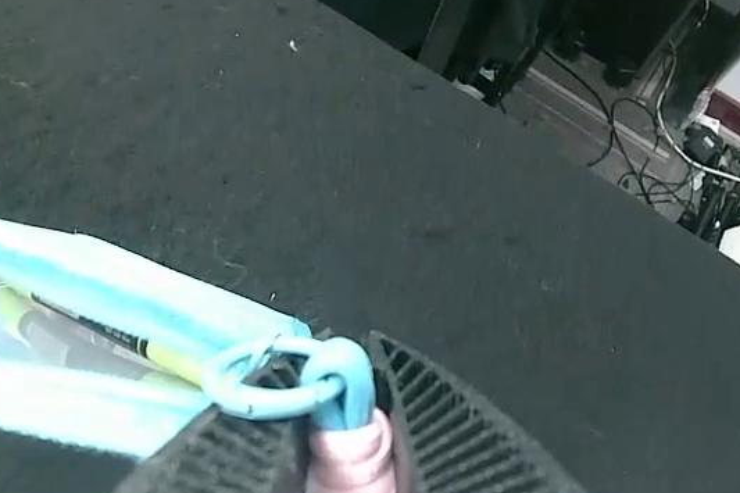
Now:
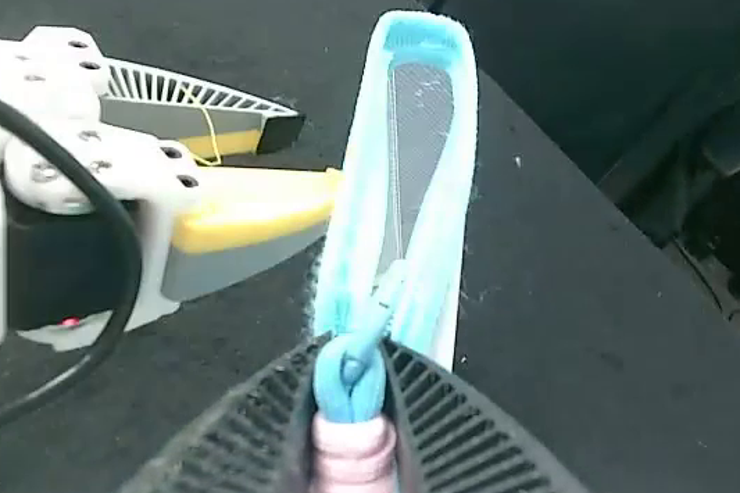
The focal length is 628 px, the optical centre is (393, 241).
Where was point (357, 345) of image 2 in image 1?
moved
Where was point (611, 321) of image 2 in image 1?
[433, 195]
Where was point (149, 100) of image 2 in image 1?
out of view
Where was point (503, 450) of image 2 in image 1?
on the gripper
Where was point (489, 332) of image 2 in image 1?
[300, 257]
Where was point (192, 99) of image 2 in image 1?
out of view
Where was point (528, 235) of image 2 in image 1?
[323, 131]
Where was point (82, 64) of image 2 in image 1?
out of view
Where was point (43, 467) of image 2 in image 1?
out of view
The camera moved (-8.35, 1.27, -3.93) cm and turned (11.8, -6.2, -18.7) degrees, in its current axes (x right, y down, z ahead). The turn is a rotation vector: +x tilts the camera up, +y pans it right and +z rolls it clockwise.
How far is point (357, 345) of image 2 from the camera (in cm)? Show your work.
In image 1: it moved, so can't triangulate
Depth by eye ~ 12.1 cm
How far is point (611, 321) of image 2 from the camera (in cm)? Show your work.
In image 1: (433, 195)
Lens distortion: small
Corrected for the turn = (433, 195) rotated by (-11.8, 6.2, 18.7) degrees = (493, 350)
Disparity in x = 493 - 611 = -118 px
Pixels from centre = 493 - 393 = 100 px
Depth = (focal length * move right - pixels from centre * move ahead) / disparity = (628 * (-8.35) - 100 * (-3.93)) / (-118) = (-5243.8 - (-393)) / (-118) = -4850.8 / (-118) = 41.1 cm
